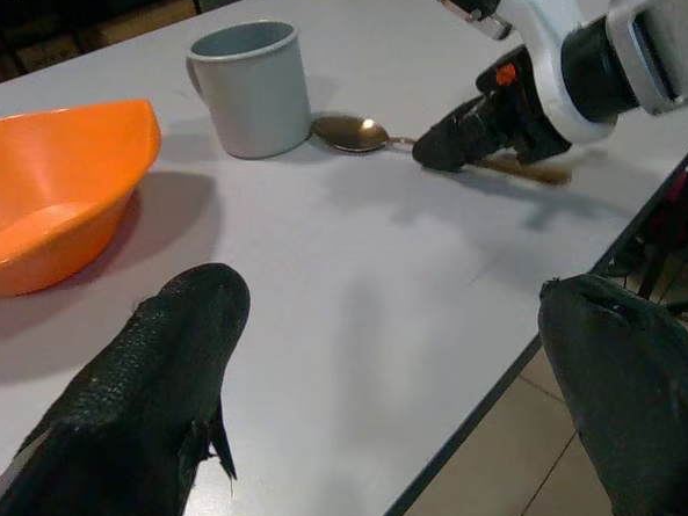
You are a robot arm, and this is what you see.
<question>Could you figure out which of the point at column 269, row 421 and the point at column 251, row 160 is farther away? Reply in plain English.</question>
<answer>Between the point at column 269, row 421 and the point at column 251, row 160, the more distant from the lens is the point at column 251, row 160.</answer>
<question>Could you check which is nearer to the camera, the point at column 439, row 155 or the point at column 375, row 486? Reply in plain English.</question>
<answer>When the point at column 439, row 155 and the point at column 375, row 486 are compared by distance to the camera, the closer is the point at column 375, row 486.</answer>
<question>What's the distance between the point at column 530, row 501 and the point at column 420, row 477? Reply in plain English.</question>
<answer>Going straight from the point at column 530, row 501 to the point at column 420, row 477 covers 76.7 centimetres.</answer>
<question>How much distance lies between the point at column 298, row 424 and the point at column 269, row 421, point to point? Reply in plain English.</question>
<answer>The distance from the point at column 298, row 424 to the point at column 269, row 421 is 1.3 centimetres.</answer>
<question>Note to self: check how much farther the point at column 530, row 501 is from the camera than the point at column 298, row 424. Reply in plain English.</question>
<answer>Compared with the point at column 298, row 424, the point at column 530, row 501 is farther from the lens by 60.5 centimetres.</answer>
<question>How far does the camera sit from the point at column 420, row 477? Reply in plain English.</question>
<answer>The point at column 420, row 477 has a depth from the camera of 17.9 centimetres.</answer>
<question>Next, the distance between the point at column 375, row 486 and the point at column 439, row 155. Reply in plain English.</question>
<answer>The straight-line distance between the point at column 375, row 486 and the point at column 439, row 155 is 20.6 centimetres.</answer>
